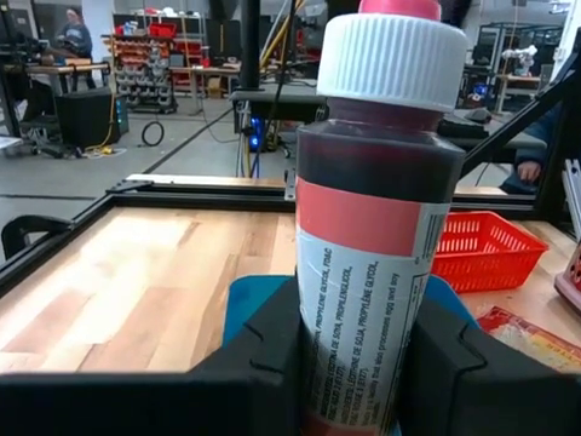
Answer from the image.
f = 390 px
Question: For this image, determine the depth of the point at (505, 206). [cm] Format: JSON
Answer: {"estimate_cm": 64.4}

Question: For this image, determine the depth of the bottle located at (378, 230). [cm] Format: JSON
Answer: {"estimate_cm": 6.5}

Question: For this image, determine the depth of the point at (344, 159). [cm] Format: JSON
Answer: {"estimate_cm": 6.4}

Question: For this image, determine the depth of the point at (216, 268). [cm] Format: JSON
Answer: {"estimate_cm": 47.6}

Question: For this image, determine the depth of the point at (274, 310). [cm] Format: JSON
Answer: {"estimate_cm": 8.2}

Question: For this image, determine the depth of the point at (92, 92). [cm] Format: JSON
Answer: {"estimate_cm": 390.1}

